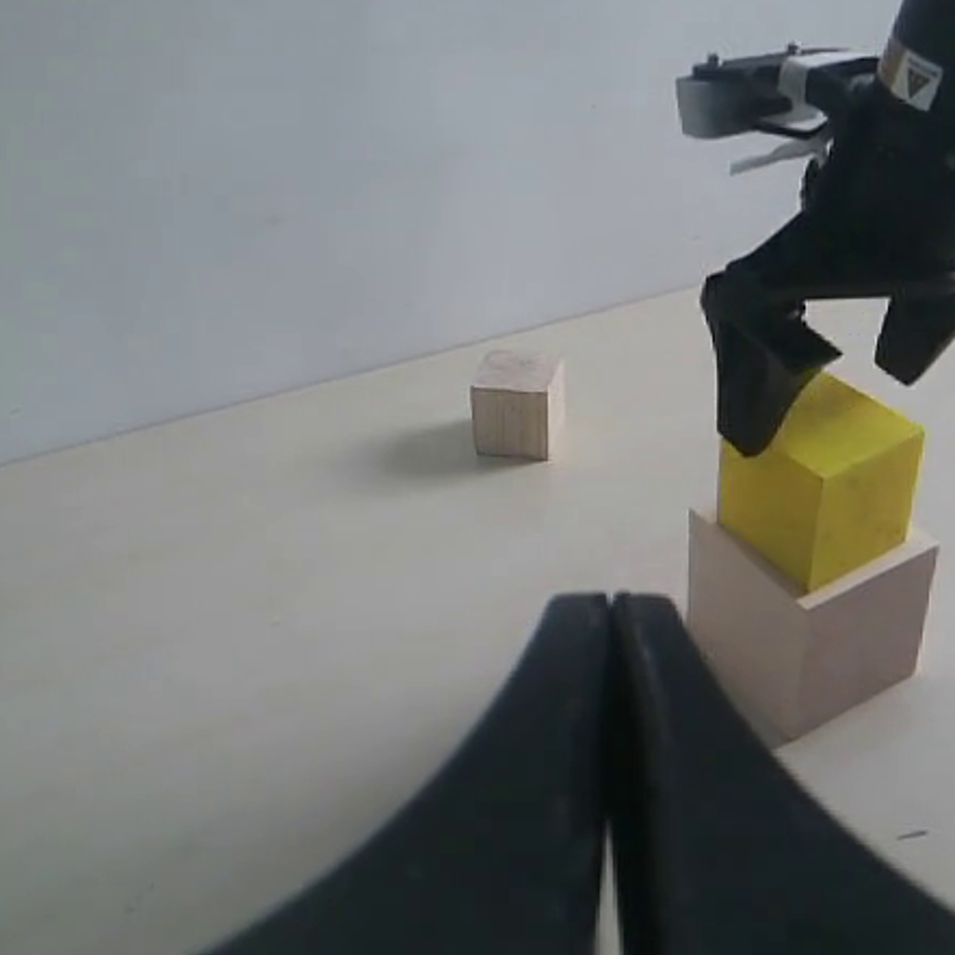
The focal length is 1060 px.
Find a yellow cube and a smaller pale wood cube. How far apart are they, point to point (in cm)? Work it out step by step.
Yellow cube: at (821, 503), depth ≈ 41.9 cm
Smaller pale wood cube: at (518, 388), depth ≈ 64.9 cm
Offset in the image plane ≈ 14.6 cm
Depth offset = 64.9 - 41.9 = 23.0 cm
Total distance = √(offset in the image plane² + depth offset²) = √(14.6² + 23.0²) = 27.2 cm
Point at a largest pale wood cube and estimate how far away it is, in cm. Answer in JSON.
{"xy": [797, 659], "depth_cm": 45.3}
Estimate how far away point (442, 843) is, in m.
0.070
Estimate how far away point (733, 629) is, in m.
0.495
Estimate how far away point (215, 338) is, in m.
0.704
